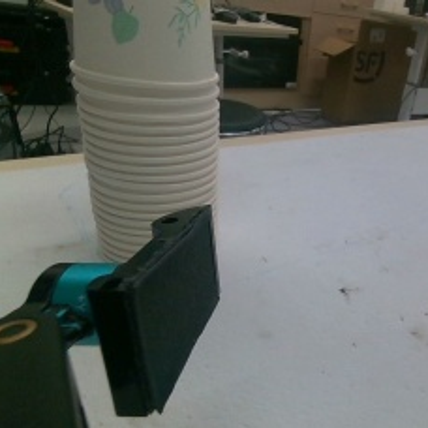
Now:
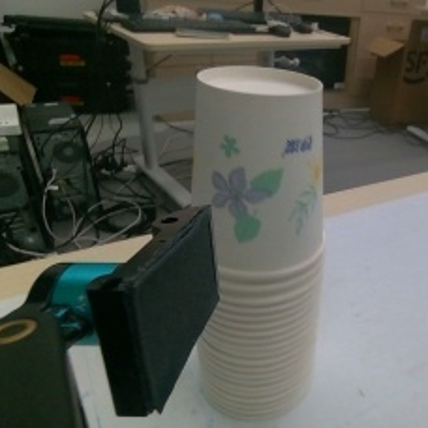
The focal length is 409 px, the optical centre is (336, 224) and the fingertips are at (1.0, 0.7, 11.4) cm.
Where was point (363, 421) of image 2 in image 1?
[264, 277]
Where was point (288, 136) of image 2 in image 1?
out of view
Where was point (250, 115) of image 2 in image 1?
out of view
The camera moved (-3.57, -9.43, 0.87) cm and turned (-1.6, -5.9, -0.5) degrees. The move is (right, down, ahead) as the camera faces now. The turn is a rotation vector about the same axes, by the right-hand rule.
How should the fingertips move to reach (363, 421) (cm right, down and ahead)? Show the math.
Same point in image 1: (264, 277)
Lens distortion: small
Without the rotation = (264, 277) rotated by (1.6, 5.9, 0.5) degrees = (307, 264)
Parallax in y = 264 - 421 = -157 px
Pixels from centre = 264 - 224 = 40 px
Depth = (focal length * move down - pixels from centre * move ahead) / parallax = (409 * (-9.43) - 40 * 0.87) / (-157) = (-3856.87 - 34.8) / (-157) = -3891.67 / (-157) = 24.8 cm
Right of the camera = (x - centre x) * depth / focal length = (363 - 336) * 24.8 / 409 = 1.6 cm
Down from the camera = (y - centre y) * depth / focal length = (421 - 224) * 24.8 / 409 = 11.9 cm
From the fingertips = (right, down, depth) - fingertips = (1.6, 11.9, 24.8) - (1.0, 0.7, 11.4) = (0.6, 11.2, 13.4) cm
Between the fingers? no
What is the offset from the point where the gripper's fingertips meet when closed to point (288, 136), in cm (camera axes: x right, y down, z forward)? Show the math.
Same point in image 1: out of view, so can't triangulate
Depth ≈ 16.5 cm
Right of the camera = (x - centre x) * depth / focal length = (288 - 336) * 16.5 / 409 = -1.9 cm
Down from the camera = (y - centre y) * depth / focal length = (136 - 224) * 16.5 / 409 = -3.6 cm
From the fingertips = (right, down, depth) - fingertips = (-1.9, -3.6, 16.5) - (1.0, 0.7, 11.4) = (-2.9, -4.3, 5.1) cm
Between the fingers? no
